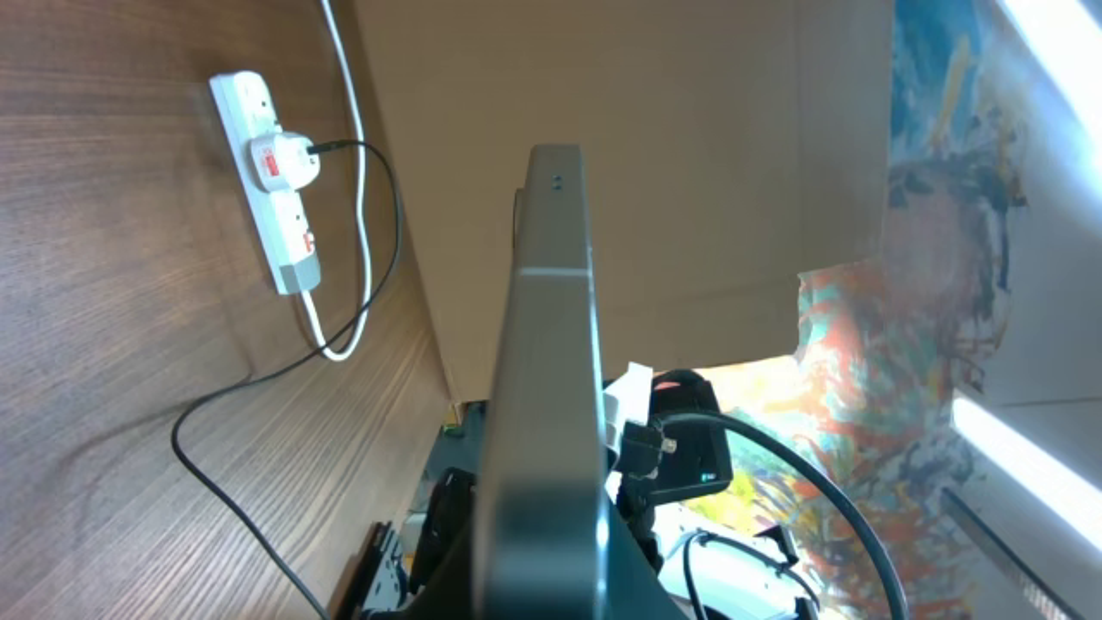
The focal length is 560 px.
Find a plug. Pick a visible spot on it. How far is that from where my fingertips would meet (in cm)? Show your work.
Where the fingertips would meet: pixel (546, 509), depth ≈ 9.5 cm
Plug: pixel (288, 166), depth ≈ 48.5 cm
Forward = object depth − fingertip depth = 48.5 − 9.5 = 39.0 cm
Right of the fingertips ≈ -22.9 cm
Down from the fingertips ≈ -16.1 cm
Distance = √(forward² + right² + down²) = √(39.0² + (-22.9)² + (-16.1)²) = 48.0 cm
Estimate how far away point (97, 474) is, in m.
0.329
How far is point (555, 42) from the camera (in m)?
0.824
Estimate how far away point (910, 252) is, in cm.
245.0
